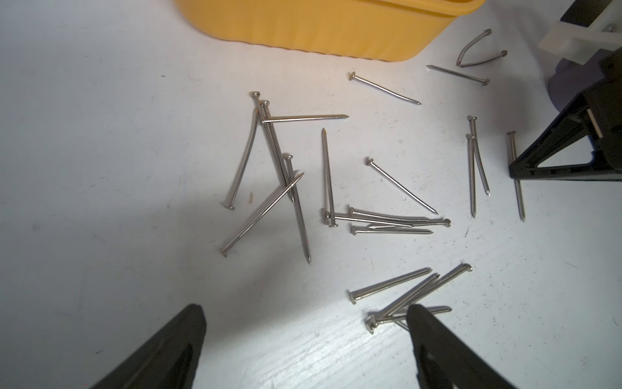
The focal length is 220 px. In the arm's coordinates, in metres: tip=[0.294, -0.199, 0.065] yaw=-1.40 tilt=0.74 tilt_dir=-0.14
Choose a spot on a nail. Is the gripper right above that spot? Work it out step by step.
Nail: pixel (370, 161)
Spot straight below the gripper: (286, 290)
Error right in the image ≈ 0.067 m
Error up in the image ≈ 0.090 m
Image right, in the arm's axes = (cos(yaw), sin(yaw)) = (cos(-1.40), sin(-1.40)) = (0.170, -0.985)
Image up, in the arm's axes = (-sin(yaw), cos(yaw)) = (0.985, 0.170)
Move = error right × image right + error up × image up = 0.067 × (0.170, -0.985) + 0.090 × (0.985, 0.170) = (0.100, -0.051) m
Goal = tip + move = (0.294, -0.199) + (0.100, -0.051) = (0.394, -0.250) m
Length of the move = √(0.100² + (-0.051)²) = 0.112 m
Lined up (within 0.02 m)? 0.112 ≥ 0.02, so no
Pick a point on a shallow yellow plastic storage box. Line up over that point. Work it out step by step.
Shallow yellow plastic storage box: pixel (387, 30)
Spot straight below the gripper: (286, 290)
Error right in the image ≈ 0.068 m
Error up in the image ≈ 0.175 m
Image right, in the arm's axes = (cos(yaw), sin(yaw)) = (cos(-1.40), sin(-1.40)) = (0.170, -0.985)
Image up, in the arm's axes = (-sin(yaw), cos(yaw)) = (0.985, 0.170)
Move = error right × image right + error up × image up = 0.068 × (0.170, -0.985) + 0.175 × (0.985, 0.170) = (0.184, -0.037) m
Goal = tip + move = (0.294, -0.199) + (0.184, -0.037) = (0.478, -0.236) m
Length of the move = √(0.184² + (-0.037)²) = 0.188 m
Lined up before moving (within 0.02 m)? 0.188 ≥ 0.02, so no
